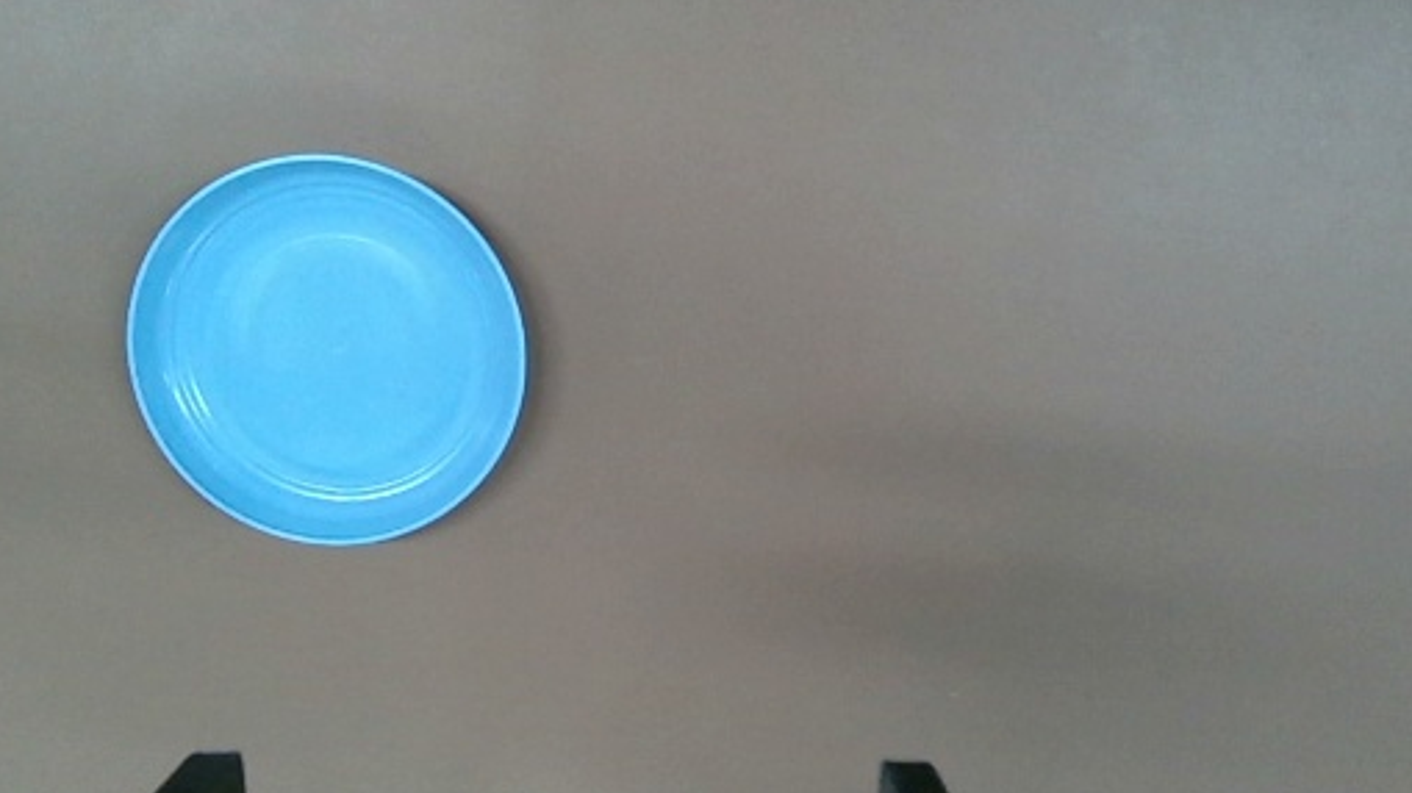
**Question:** Work out how far the blue plate at x=323, y=314 is from the camera's viewpoint.
**Answer:** about 54.9 cm

**Question:** Measured side to side, is the blue plate at x=323, y=314 larger than 29 cm? Answer yes or no.
**Answer:** no

